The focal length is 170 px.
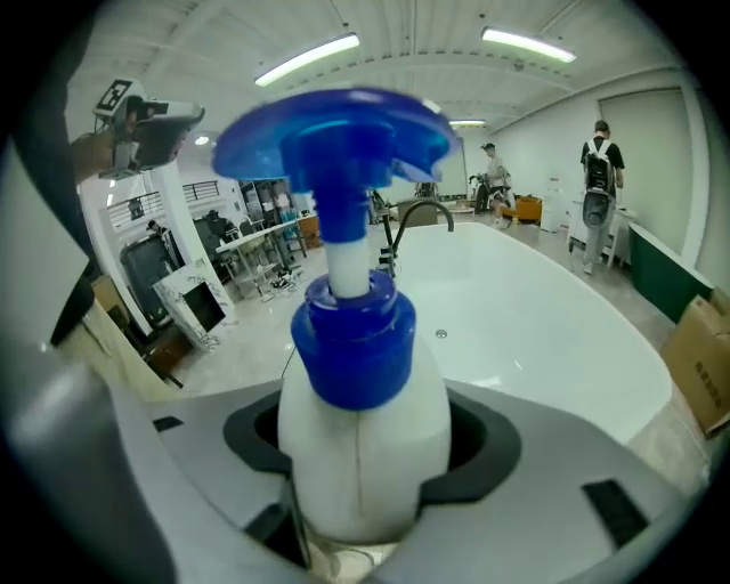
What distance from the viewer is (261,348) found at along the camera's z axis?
4.040ft

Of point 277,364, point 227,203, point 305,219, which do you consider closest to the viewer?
point 277,364

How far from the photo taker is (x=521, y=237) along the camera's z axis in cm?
223.5

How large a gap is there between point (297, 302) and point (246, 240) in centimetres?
111.7

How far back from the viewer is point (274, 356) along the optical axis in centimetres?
114.1

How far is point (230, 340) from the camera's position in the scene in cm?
136.6

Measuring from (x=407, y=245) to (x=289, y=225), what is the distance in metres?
2.493

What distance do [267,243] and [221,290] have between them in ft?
4.694

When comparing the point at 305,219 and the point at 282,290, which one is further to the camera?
the point at 305,219

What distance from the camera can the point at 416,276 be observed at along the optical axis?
1361 millimetres

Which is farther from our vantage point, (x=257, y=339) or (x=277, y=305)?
(x=277, y=305)

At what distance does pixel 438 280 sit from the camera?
1.320 metres

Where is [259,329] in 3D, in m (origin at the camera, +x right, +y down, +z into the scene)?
(-1.047, 0.354, 1.466)

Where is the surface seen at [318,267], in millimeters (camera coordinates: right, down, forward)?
(-780, -385, 2602)

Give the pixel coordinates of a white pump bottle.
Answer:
(363, 457)

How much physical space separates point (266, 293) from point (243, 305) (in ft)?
1.141

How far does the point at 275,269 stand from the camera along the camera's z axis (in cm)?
273.0

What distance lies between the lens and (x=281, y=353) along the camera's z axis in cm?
116.6
